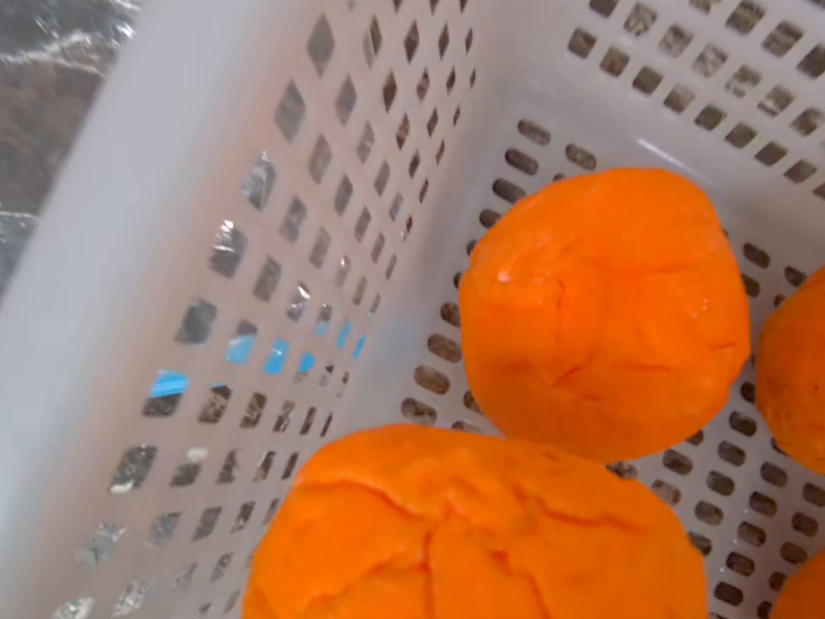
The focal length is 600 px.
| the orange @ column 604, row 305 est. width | 6 centimeters |
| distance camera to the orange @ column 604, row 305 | 12 centimeters |
